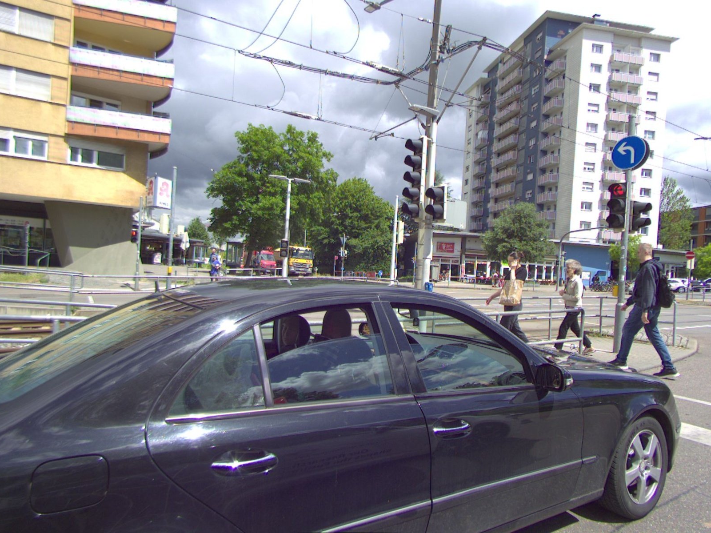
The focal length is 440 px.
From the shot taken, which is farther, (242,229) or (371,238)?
(371,238)

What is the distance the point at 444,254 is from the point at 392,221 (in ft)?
142

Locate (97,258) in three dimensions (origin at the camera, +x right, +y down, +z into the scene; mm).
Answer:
(-13723, -426, 23114)

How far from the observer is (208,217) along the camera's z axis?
3108 centimetres

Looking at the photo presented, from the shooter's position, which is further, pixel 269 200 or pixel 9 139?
pixel 269 200

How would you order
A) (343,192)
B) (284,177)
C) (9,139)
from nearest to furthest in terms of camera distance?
1. (9,139)
2. (284,177)
3. (343,192)

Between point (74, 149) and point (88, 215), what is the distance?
3.31m

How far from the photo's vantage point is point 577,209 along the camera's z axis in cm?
6443

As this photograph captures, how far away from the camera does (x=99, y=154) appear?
27558 millimetres

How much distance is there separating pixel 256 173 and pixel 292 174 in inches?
102

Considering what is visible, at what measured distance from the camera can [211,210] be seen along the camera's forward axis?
32162 mm

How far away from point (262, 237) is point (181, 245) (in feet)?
65.2

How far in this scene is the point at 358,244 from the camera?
59797 millimetres

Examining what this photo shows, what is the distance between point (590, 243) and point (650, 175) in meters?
16.5

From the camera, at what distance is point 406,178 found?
7618mm

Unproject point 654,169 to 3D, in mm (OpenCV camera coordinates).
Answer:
(44949, -13938, 66505)

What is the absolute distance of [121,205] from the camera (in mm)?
23857

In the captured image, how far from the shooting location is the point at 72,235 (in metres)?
22.8

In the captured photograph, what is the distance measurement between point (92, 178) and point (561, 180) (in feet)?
206

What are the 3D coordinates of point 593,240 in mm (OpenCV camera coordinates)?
(32134, -3362, 59585)

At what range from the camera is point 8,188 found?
2056 cm

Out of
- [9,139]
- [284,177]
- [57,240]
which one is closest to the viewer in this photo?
[9,139]

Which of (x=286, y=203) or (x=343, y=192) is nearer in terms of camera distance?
(x=286, y=203)
